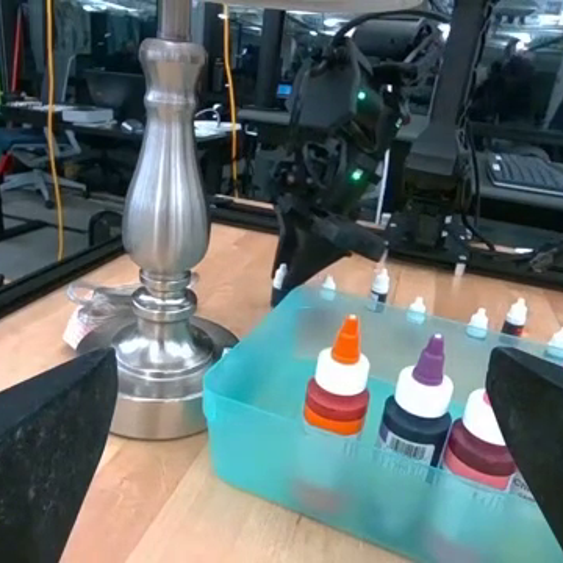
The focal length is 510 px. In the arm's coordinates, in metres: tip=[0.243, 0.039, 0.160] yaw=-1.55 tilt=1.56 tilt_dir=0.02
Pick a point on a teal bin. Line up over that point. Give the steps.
Teal bin: at (399, 502)
Where the gripper would land: below the picture
Gap right in the picture: about 0.077 m
Gap up in the picture: about 0.103 m
Picture right, in the arm's axes = (cos(yaw), sin(yaw)) = (cos(-1.55), sin(-1.55)) = (0.021, -1.000)
Picture up, in the arm's axes = (-sin(yaw), cos(yaw)) = (1.000, 0.021)
Move = gap right * picture right + gap up * picture up = 0.077 * (0.021, -1.000) + 0.103 * (1.000, 0.021) = (0.105, -0.075) m
Target = tip + move = (0.243, 0.039) + (0.105, -0.075) = (0.348, -0.036) m
Distance to move = sqrt(0.105^2 + (-0.075)^2) = 0.129 m
Lined up to begin with (within 0.02 m)? 0.129 >= 0.02, so no
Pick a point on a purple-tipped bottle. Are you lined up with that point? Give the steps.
Purple-tipped bottle: at (416, 423)
Where the gripper would land: below the picture
Gap right in the picture: about 0.079 m
Gap up in the picture: about 0.115 m
Picture right, in the arm's axes = (cos(yaw), sin(yaw)) = (cos(-1.55), sin(-1.55)) = (0.021, -1.000)
Picture up, in the arm's axes = (-sin(yaw), cos(yaw)) = (1.000, 0.021)
Move = gap right * picture right + gap up * picture up = 0.079 * (0.021, -1.000) + 0.115 * (1.000, 0.021) = (0.117, -0.077) m
Target = tip + move = (0.243, 0.039) + (0.117, -0.077) = (0.360, -0.038) m
Distance to move = sqrt(0.117^2 + (-0.077)^2) = 0.140 m
Lined up (within 0.02 m)? 0.140 >= 0.02, so no
